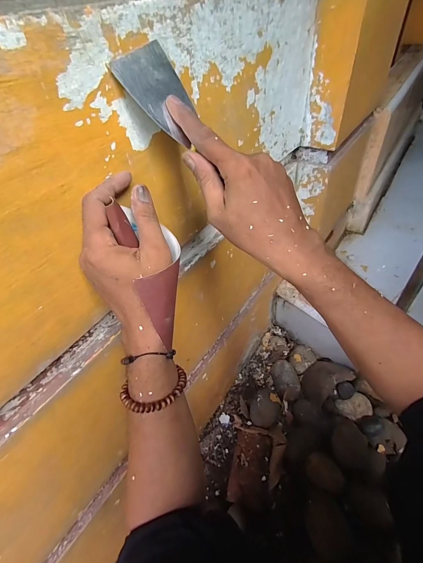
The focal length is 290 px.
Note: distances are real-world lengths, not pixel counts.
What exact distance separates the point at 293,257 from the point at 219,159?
0.11 m

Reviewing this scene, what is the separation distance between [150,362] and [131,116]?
0.24m

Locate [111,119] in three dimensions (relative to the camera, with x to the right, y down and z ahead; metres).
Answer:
(-0.090, -0.147, 0.256)

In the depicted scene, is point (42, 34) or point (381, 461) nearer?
point (42, 34)

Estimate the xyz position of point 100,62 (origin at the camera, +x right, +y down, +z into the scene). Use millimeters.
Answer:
(-90, -178, 230)

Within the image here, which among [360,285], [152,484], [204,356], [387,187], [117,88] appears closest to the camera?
[117,88]

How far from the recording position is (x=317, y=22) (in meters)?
0.47

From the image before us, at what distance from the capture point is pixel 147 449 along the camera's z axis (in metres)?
0.30

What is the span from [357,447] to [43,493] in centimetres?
67.1

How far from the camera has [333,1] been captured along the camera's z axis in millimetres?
446

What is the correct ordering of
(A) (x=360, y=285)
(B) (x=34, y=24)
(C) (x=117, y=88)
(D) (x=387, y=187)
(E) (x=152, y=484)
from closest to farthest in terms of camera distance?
(B) (x=34, y=24) < (C) (x=117, y=88) < (A) (x=360, y=285) < (E) (x=152, y=484) < (D) (x=387, y=187)

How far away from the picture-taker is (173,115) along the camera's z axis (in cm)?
26.3

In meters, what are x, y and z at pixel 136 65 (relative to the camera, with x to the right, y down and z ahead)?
(-0.066, -0.190, 0.248)

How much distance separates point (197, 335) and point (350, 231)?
2.494 ft

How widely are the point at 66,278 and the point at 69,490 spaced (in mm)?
324

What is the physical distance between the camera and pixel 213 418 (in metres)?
0.85

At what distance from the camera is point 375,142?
827 millimetres

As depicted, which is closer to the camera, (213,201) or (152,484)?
(213,201)

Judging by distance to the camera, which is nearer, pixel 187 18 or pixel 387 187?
pixel 187 18

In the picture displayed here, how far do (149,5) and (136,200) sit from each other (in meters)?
0.17

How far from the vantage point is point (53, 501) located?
386 mm

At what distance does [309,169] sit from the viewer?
64.4cm

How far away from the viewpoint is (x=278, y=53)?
43.0cm
